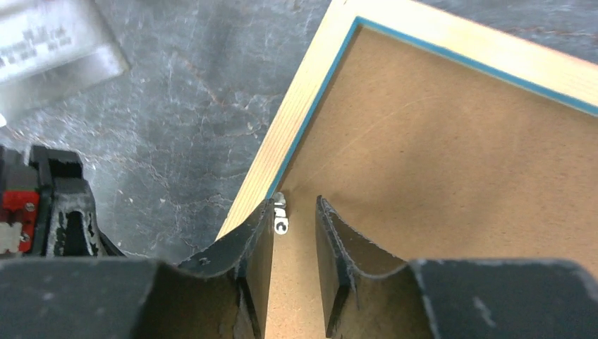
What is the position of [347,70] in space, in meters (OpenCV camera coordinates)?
(0.026, -0.052, 0.158)

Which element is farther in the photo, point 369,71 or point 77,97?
point 77,97

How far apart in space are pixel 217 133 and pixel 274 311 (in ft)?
0.359

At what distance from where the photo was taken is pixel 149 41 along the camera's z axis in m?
0.203

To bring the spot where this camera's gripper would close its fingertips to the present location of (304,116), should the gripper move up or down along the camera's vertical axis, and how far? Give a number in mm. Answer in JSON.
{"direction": "up", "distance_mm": 46}

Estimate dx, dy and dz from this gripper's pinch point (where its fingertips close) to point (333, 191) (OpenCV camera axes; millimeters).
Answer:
(20, -6, 10)

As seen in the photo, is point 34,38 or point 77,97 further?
point 77,97

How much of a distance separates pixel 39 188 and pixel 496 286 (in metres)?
0.119

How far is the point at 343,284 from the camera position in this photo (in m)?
0.064

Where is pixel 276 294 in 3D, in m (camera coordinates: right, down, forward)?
(-0.012, 0.069, 0.170)

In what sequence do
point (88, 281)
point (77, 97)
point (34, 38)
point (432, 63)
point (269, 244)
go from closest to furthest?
1. point (88, 281)
2. point (34, 38)
3. point (269, 244)
4. point (432, 63)
5. point (77, 97)

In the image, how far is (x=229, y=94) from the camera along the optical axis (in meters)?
0.186

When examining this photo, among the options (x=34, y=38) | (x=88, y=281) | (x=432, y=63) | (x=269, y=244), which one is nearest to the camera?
(x=88, y=281)

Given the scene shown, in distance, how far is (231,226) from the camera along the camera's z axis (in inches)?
7.10

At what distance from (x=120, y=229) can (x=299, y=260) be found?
0.132 metres

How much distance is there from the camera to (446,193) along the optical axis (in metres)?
0.148

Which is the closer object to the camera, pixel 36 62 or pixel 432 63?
pixel 36 62

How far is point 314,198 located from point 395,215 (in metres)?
0.042

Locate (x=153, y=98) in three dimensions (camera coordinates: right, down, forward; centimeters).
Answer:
(-9.6, -4.8, 20.2)

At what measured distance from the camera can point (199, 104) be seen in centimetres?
19.2

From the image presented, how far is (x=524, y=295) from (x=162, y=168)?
0.204m

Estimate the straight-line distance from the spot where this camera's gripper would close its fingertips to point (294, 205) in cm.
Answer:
1.9

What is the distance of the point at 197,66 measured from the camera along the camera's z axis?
19.2cm

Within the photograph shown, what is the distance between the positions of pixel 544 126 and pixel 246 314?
15.0 centimetres

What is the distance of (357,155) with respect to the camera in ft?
0.508

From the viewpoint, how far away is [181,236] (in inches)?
7.73

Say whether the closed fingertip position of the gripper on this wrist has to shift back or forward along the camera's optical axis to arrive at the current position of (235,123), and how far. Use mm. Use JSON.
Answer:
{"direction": "forward", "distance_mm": 35}
